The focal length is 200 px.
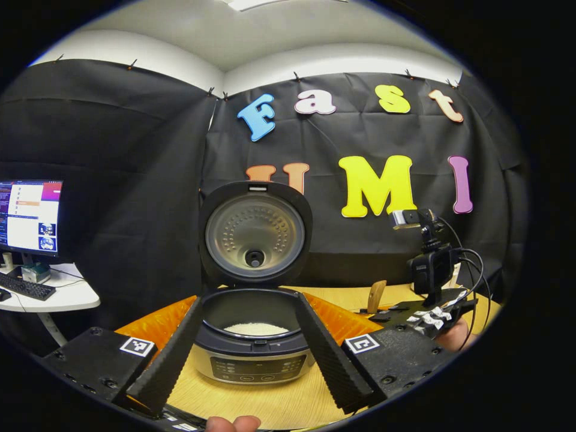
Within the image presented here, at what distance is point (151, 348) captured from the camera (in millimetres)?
47

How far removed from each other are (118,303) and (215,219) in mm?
810

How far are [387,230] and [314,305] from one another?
0.680m

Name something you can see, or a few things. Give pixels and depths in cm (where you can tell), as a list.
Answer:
- rice cooker [252, 354]: 15.3 cm
- wooden spoon [377, 295]
- monitor [21, 216]

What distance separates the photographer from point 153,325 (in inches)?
2.86

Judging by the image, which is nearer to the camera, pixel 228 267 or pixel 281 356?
pixel 281 356

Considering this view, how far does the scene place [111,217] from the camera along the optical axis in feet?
1.840

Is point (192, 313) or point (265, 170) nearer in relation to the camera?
point (192, 313)

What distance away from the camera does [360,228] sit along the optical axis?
731 millimetres

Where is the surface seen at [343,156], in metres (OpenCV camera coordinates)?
(0.247, -0.283, 0.761)

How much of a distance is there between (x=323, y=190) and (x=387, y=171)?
0.962 ft

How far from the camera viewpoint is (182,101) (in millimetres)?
789

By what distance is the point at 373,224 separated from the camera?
28.06 inches

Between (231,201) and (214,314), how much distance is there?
24.1cm

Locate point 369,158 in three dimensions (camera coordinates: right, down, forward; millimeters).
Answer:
(353, -266, 716)

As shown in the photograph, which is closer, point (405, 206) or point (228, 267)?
point (228, 267)

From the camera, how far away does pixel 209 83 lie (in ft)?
4.397

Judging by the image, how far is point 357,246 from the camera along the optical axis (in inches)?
28.61
